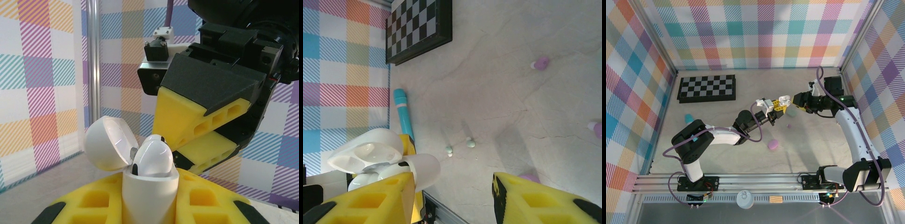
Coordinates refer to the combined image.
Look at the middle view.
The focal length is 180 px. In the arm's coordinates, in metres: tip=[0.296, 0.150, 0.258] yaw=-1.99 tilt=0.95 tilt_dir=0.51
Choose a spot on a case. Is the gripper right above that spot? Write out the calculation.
Case: at (422, 170)
Spot straight below the gripper: (584, 141)
Error right in the picture ≈ -0.018 m
Error up in the picture ≈ 0.004 m
Picture right, in the arm's axes = (cos(yaw), sin(yaw)) = (cos(-1.99), sin(-1.99)) = (-0.407, -0.913)
Picture up, in the arm's axes = (-sin(yaw), cos(yaw)) = (0.913, -0.407)
Move = error right · picture right + error up · picture up = -0.018 · (-0.407, -0.913) + 0.004 · (0.913, -0.407) = (0.011, 0.015) m
New position = tip + move = (0.296, 0.150) + (0.011, 0.015) = (0.307, 0.165) m
Length of the move = √(0.011² + 0.015²) = 0.019 m
Lined up (within 0.02 m)? 0.019 < 0.02, so yes
